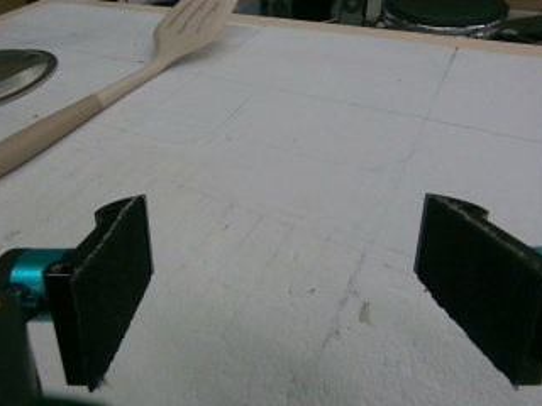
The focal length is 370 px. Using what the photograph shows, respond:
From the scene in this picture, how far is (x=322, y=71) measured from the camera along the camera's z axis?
1.070 ft

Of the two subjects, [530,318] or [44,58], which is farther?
[44,58]

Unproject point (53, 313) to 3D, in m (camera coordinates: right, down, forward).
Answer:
(-0.040, 0.020, 0.065)

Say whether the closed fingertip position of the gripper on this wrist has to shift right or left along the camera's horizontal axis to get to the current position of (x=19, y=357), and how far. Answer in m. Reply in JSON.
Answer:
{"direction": "left", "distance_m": 0.035}

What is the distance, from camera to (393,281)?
0.575 ft

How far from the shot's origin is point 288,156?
0.245 meters

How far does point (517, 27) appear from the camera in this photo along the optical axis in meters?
1.624

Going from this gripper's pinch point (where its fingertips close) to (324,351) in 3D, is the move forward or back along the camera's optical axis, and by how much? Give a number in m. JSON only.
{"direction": "forward", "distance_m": 0.041}

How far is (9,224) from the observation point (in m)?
0.212

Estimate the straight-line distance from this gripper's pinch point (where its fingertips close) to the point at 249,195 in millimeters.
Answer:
109

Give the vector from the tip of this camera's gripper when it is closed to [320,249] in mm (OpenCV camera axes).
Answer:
(24, 17, 77)

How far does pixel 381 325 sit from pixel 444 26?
39.50 inches

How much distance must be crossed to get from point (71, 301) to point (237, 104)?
0.828ft

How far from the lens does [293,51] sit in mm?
360

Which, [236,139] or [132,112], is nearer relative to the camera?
[236,139]

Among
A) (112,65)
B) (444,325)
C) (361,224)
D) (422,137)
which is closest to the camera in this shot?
(444,325)

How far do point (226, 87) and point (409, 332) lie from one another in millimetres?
243

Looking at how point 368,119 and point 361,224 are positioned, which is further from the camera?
point 368,119

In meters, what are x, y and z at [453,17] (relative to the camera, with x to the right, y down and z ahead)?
(0.455, -0.466, 0.950)

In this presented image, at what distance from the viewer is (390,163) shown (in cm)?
23.5

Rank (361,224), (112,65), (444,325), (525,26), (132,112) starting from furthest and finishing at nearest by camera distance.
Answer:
(525,26)
(112,65)
(132,112)
(361,224)
(444,325)

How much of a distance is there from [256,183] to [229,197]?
19 millimetres

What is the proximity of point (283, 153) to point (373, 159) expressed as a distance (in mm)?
57

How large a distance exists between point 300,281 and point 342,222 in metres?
0.044

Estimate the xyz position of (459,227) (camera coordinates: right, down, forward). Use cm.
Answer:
(4.3, 0.6, 8.7)

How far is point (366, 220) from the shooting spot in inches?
7.95

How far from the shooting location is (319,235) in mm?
196
